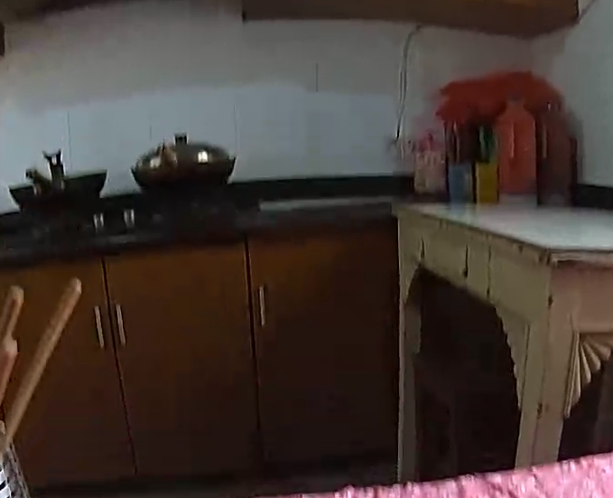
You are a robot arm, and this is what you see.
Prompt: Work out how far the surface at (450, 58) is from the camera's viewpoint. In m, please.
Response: 2.014 m

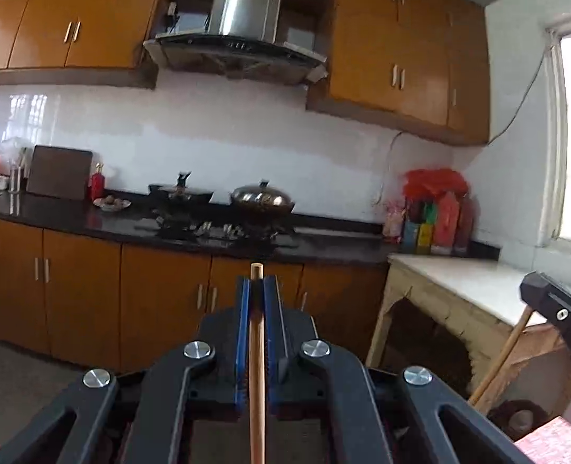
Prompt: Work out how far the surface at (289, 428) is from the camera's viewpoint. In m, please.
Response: 1.239 m

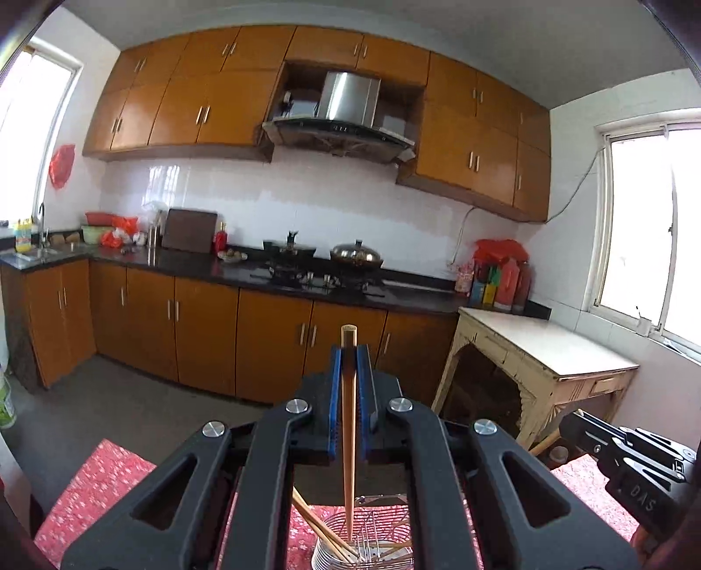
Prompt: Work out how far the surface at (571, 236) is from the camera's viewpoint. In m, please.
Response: 1.324 m

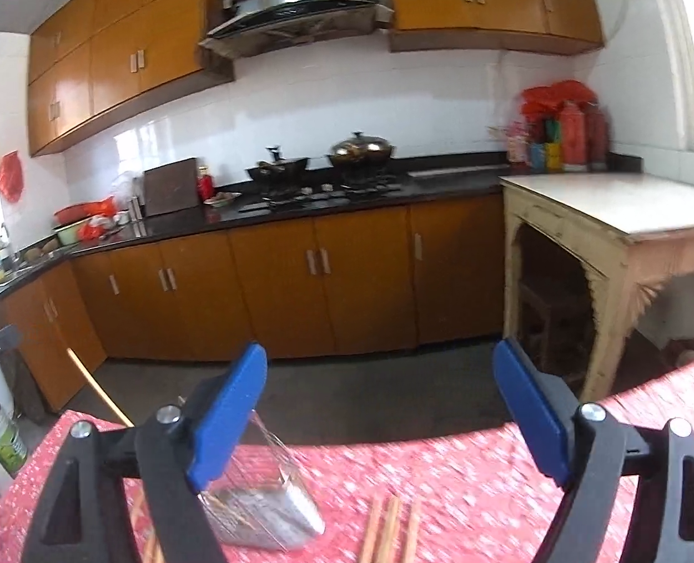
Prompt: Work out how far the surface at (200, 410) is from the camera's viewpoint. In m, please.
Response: 0.082 m

